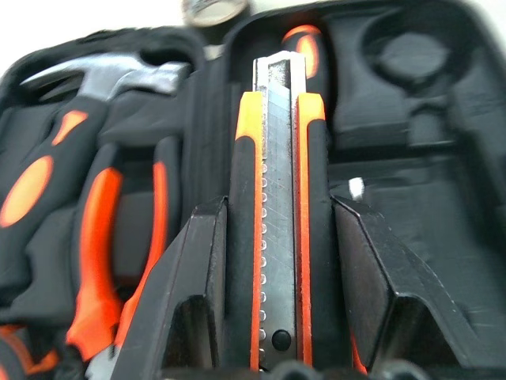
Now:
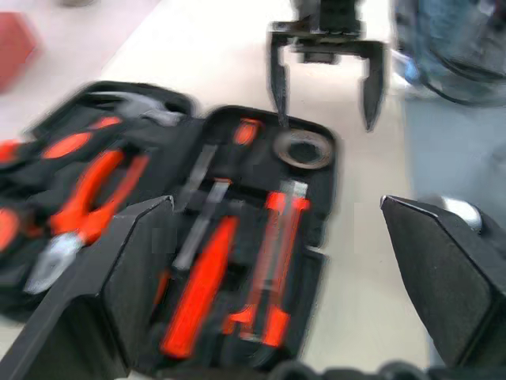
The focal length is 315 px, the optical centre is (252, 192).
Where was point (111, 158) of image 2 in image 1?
[107, 183]
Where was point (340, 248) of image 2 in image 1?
out of view
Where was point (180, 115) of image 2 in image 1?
[183, 66]
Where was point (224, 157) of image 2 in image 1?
hidden
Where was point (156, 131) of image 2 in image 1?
[155, 107]
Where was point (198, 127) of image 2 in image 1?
[220, 75]
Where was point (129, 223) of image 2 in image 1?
on the gripper
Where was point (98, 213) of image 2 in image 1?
[135, 298]
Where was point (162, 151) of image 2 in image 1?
[185, 140]
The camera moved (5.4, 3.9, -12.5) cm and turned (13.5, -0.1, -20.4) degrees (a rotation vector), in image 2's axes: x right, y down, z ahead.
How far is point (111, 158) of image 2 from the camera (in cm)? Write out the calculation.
In image 1: (107, 183)
Lens distortion: small
Corrected for the turn = (107, 183) rotated by (-13.5, 0.1, 20.4) degrees = (107, 206)
Shift in y = 206 − 158 = 48 px
Pixels from centre = 206 − 192 = 14 px
Depth = (focal length × move down − pixels from centre × move ahead) ÷ shift = (315 × 3.9 − 14 × (-12.5)) ÷ 48 = (1228.5 − (-175)) ÷ 48 = 1403.5 ÷ 48 = 29.2 cm
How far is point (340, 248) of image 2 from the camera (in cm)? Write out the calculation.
In image 1: out of view, so can't triangulate
Estimated depth ≈ 26.7 cm
